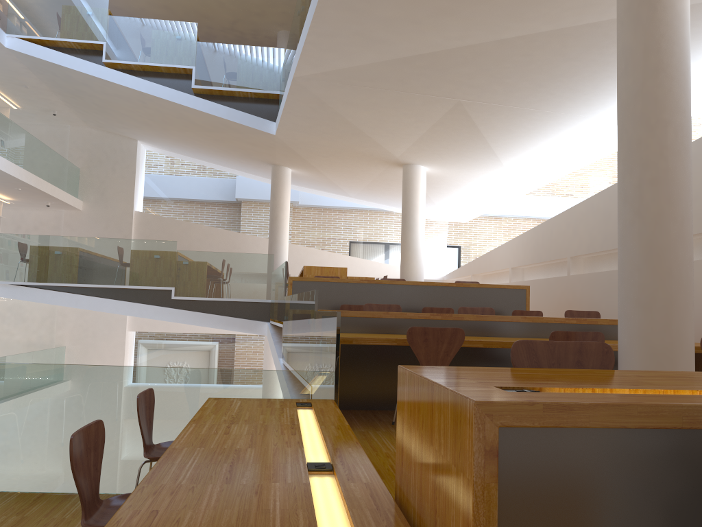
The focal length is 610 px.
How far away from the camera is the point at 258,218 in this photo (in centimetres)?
1495

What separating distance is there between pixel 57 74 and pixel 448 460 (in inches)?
450

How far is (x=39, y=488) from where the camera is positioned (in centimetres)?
366

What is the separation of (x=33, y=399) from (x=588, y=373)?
129 inches

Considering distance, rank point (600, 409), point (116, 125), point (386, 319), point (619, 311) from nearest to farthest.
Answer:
point (600, 409), point (619, 311), point (386, 319), point (116, 125)

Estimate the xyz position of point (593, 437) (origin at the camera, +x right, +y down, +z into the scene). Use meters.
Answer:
(0.48, 0.34, 1.19)

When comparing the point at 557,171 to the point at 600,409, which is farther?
the point at 557,171

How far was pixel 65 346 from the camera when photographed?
1386 centimetres

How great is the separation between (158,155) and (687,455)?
1490cm

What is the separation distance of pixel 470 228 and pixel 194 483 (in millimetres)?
12171

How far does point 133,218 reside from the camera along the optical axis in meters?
14.3

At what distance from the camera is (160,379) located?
3.74 metres

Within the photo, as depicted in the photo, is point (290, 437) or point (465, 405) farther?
point (290, 437)

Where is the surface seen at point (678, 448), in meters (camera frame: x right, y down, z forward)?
(0.65, 0.37, 1.21)

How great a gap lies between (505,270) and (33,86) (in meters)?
9.74

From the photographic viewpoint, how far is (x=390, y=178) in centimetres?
1229

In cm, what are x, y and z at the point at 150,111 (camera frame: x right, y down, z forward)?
(-373, -283, 1131)

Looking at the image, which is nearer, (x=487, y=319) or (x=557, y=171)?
(x=487, y=319)

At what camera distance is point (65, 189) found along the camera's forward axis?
43.7 ft

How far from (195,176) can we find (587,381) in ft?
46.6

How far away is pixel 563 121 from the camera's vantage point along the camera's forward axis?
25.4 feet

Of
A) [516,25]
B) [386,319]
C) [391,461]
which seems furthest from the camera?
[516,25]

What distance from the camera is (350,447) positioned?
2.43 meters
